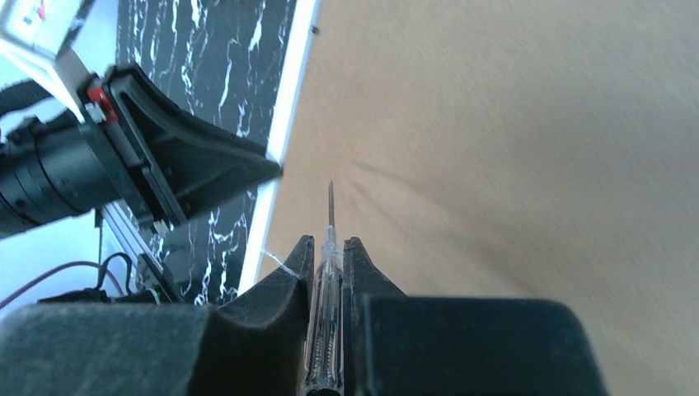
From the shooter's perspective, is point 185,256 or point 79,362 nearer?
point 79,362

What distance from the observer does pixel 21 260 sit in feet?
2.11

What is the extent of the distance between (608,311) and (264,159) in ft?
0.74

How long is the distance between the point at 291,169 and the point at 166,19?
31.9cm

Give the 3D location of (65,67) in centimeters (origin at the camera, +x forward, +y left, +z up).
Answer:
(18.5, 14.9, 7.0)

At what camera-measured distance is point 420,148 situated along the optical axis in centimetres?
20.5

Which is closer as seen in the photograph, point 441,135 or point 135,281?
point 441,135

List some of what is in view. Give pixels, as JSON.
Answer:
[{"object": "clear-handled screwdriver", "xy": [329, 289]}]

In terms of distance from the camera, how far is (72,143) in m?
0.21

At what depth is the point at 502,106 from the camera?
173 mm

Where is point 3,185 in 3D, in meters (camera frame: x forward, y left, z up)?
(0.204, 0.200, 0.010)

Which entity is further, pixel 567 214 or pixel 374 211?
pixel 374 211

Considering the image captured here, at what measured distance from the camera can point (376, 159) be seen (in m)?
0.23

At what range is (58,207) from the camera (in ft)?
0.71

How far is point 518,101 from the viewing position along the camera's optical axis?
6.64 inches

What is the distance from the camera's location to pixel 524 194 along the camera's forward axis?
170 millimetres

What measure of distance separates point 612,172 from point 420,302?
0.15 metres

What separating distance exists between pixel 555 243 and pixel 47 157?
0.28 m
